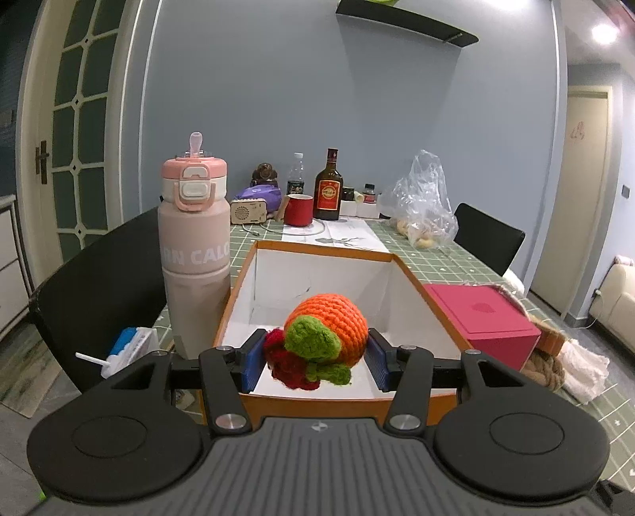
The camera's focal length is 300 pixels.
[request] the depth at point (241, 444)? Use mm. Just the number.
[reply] 53
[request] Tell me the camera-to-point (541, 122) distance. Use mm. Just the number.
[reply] 1094
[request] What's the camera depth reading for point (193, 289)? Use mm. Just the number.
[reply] 287
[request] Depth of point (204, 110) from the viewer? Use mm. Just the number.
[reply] 982
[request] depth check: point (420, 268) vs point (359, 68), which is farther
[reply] point (359, 68)
